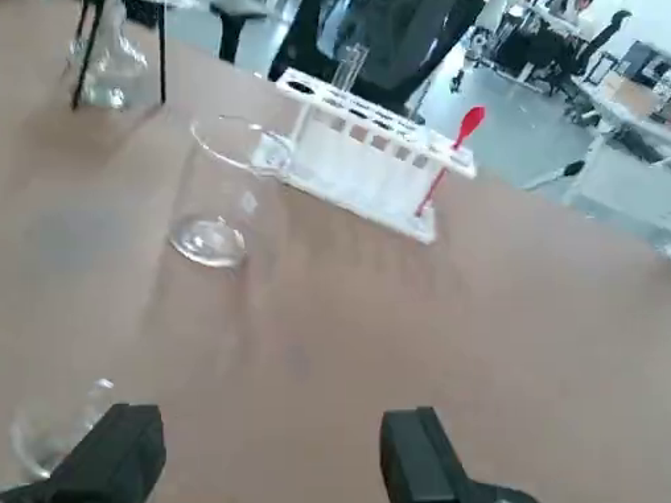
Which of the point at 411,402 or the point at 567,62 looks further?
the point at 567,62

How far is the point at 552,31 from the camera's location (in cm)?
553.0

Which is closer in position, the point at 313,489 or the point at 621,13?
the point at 313,489

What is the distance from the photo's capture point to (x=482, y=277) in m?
0.570

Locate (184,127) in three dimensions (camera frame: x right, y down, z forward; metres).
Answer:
(-0.171, -0.141, 0.571)

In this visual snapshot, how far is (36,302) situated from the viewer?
0.312m

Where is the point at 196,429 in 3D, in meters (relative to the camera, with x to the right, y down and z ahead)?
(-0.081, 0.103, 0.291)

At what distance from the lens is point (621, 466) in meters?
0.418

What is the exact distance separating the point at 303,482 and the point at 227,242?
0.643 ft

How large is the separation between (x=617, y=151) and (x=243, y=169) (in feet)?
8.199

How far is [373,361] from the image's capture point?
0.397 metres

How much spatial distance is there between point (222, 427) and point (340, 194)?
0.330 metres

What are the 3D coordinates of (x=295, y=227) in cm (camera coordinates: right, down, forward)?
(-4.0, -2.3, 49.9)

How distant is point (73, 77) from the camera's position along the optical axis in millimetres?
558

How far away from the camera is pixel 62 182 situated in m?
0.412

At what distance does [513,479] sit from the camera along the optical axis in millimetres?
361

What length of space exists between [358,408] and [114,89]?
0.419 metres

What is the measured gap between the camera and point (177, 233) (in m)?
0.416

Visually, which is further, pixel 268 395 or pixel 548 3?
pixel 548 3

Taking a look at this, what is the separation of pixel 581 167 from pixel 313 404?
250.2cm

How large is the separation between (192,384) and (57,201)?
0.196m

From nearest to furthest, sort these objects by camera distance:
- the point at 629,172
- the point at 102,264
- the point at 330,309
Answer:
1. the point at 102,264
2. the point at 330,309
3. the point at 629,172

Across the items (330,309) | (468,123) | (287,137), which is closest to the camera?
(330,309)
